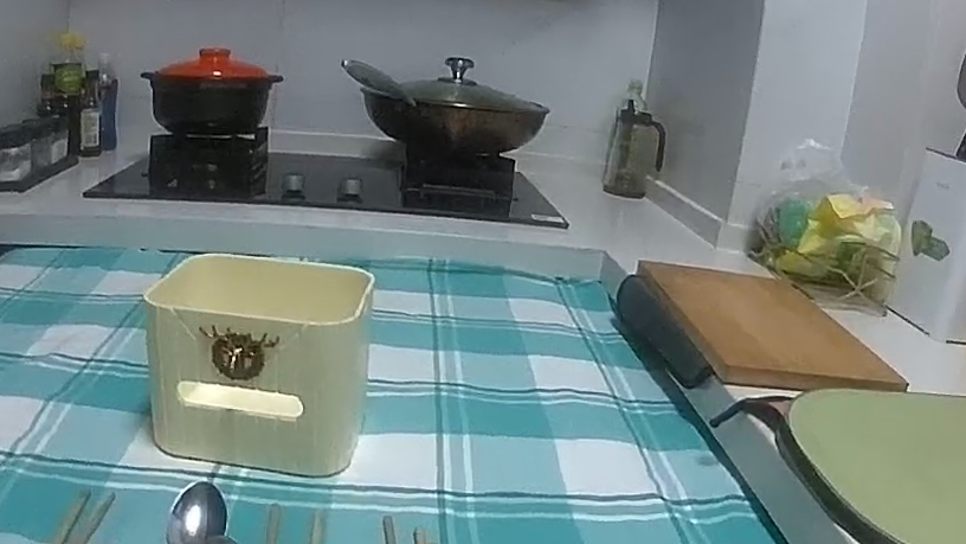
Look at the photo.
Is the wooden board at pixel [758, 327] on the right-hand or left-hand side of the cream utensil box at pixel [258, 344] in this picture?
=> right
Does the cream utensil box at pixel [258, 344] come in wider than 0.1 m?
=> yes
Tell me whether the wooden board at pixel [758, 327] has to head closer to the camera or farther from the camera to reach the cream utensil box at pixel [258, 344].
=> closer
